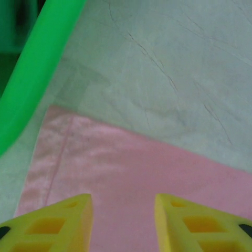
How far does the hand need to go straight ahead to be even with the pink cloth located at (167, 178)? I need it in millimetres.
91 millimetres
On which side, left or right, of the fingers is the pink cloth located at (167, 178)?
right
